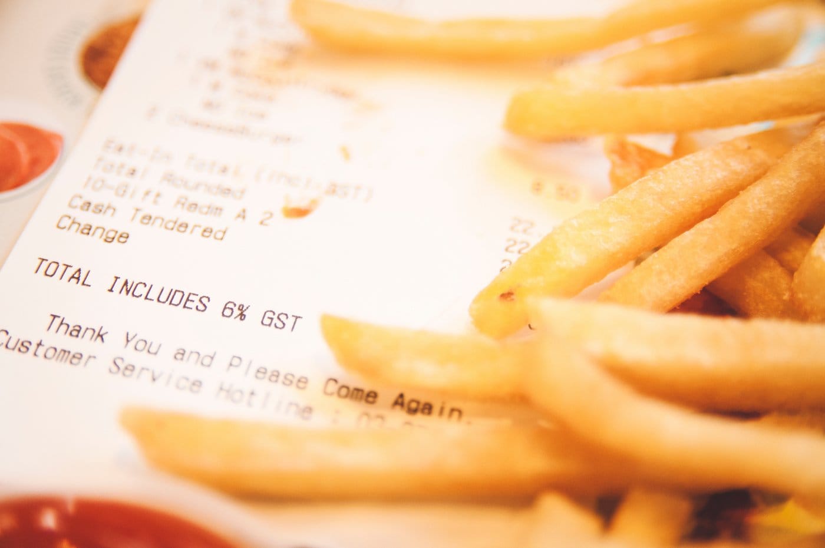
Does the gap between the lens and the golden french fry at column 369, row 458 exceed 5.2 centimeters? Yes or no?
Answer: Yes.
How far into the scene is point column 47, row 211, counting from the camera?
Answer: About 13.0 centimeters.
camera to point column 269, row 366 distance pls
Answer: About 11.8 centimeters.
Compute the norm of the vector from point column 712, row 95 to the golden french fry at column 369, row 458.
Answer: About 6.5 centimeters.
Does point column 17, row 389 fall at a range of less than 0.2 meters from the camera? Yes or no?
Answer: Yes.
